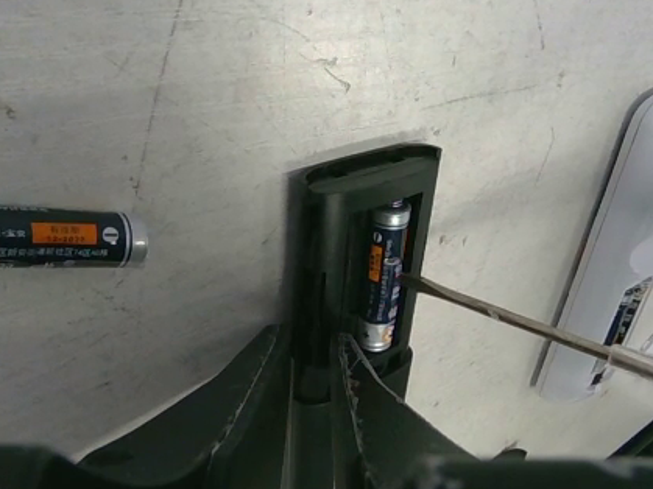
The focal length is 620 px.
(1) What's the camera's distance to the surface at (237, 187)? Answer in mm. Number only.
Solution: 123
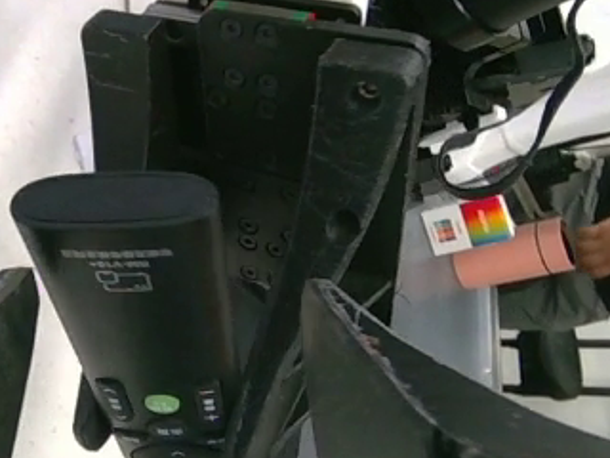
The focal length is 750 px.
(2) What's the camera's distance to the surface at (395, 88)? Answer in mm. Number only.
Solution: 176
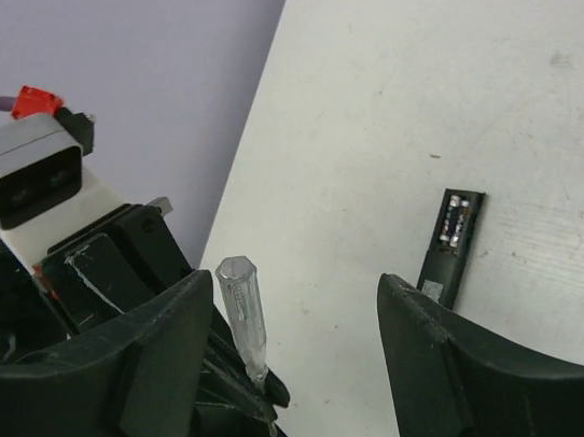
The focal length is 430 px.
(3) What's the camera's distance to the surface at (324, 113)? Answer in mm. Number only.
Solution: 571
